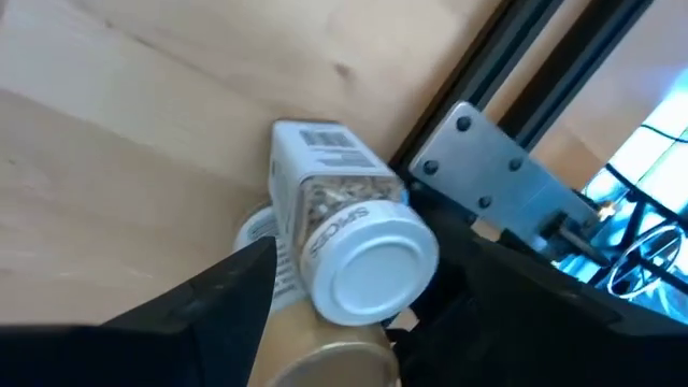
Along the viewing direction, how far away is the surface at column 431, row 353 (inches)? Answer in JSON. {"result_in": 5.6}
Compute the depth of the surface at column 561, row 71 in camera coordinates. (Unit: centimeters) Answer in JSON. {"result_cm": 21.3}
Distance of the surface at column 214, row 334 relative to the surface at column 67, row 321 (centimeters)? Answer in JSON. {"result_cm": 21.4}
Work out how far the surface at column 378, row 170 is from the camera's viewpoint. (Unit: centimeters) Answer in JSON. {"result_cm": 13.7}
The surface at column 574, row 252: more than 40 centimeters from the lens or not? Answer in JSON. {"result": false}
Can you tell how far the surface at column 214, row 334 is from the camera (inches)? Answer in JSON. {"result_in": 2.5}
